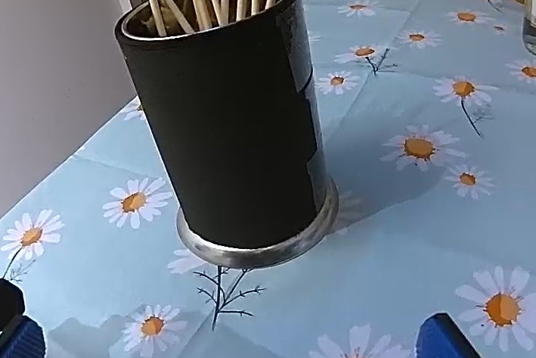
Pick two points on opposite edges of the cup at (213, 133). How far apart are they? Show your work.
Real size ≈ 9.7 cm
Edges: (156, 144), (316, 114)
Size in pixels = √((316 - 156)² + (144 - 114)²) = 163 px
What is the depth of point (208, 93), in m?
0.233
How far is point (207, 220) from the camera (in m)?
0.306
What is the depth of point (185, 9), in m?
0.290
